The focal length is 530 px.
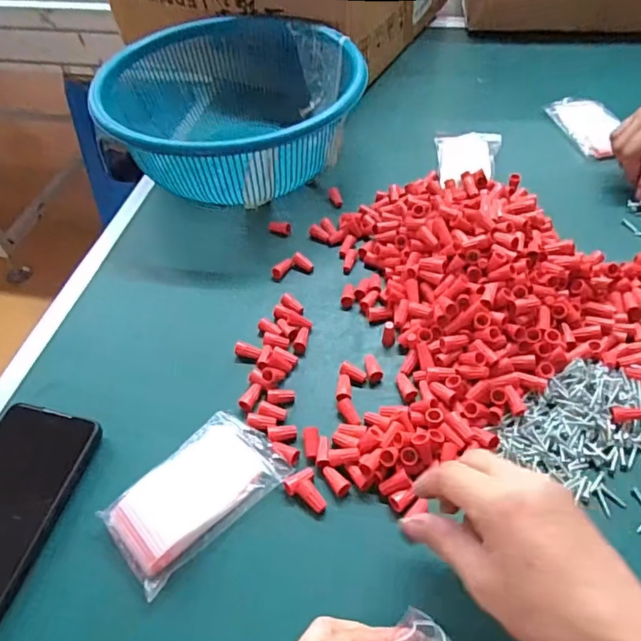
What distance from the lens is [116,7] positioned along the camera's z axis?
0.758m

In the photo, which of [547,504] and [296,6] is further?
[296,6]

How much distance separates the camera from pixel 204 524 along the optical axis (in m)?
0.356

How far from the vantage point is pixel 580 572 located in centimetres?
23.4

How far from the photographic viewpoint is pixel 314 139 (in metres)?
0.558

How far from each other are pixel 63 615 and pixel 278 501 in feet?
0.483

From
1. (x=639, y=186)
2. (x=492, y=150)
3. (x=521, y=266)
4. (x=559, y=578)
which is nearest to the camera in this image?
(x=559, y=578)

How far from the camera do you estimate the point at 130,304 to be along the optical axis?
50.2cm

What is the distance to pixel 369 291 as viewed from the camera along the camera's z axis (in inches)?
19.00

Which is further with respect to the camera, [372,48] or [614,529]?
[372,48]

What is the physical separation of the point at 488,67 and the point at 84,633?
2.706 feet

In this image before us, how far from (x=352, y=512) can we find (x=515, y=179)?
39.1 cm

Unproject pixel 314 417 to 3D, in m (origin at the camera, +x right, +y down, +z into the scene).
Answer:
(-0.004, 0.076, 0.414)

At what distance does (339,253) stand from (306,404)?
172 mm

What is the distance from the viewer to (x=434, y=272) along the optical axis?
462 mm

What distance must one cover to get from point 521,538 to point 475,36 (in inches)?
33.26

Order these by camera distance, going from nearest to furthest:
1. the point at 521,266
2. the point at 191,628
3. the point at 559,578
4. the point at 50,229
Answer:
1. the point at 559,578
2. the point at 191,628
3. the point at 521,266
4. the point at 50,229

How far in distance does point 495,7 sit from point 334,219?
53.7cm

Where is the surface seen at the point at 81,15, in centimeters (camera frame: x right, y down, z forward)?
(-45.8, -58.5, 102.3)

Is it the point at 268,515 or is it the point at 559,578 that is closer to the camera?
the point at 559,578

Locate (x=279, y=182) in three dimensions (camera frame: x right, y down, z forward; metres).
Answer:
(-0.045, -0.149, 0.574)

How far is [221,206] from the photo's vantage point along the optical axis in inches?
22.88

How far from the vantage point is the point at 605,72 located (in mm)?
760
